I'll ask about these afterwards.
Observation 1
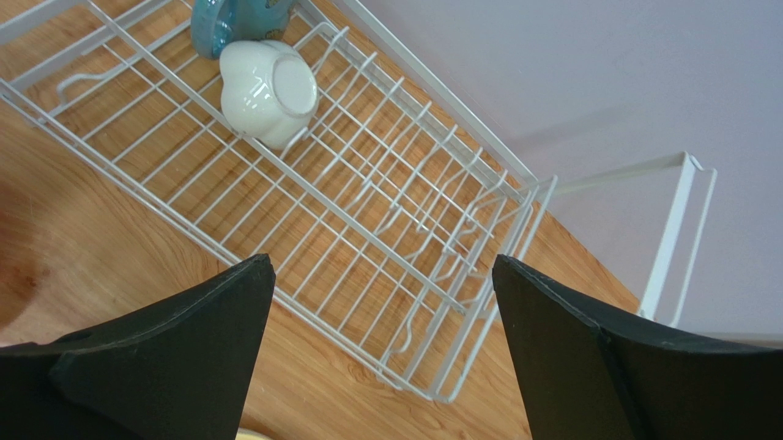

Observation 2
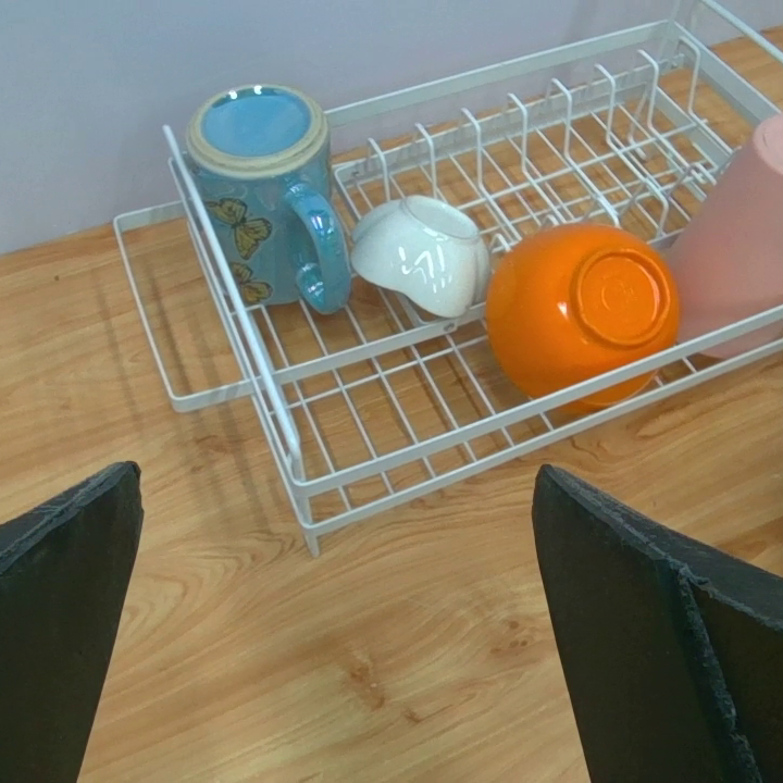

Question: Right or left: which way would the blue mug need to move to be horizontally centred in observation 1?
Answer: right

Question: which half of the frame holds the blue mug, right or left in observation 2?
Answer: left

